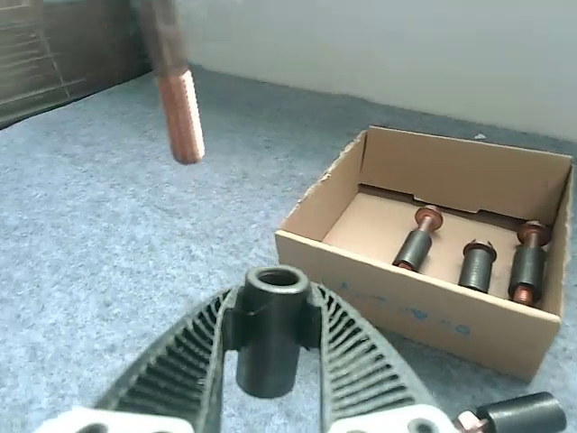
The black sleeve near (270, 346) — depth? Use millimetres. ~116mm.
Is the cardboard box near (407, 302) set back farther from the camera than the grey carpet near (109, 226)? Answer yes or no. No.
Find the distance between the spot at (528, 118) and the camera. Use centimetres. ~41.6cm.
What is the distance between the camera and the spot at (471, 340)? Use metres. ~0.214m.
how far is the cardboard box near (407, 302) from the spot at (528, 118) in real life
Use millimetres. ~300mm.
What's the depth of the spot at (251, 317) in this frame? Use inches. ~4.5in.
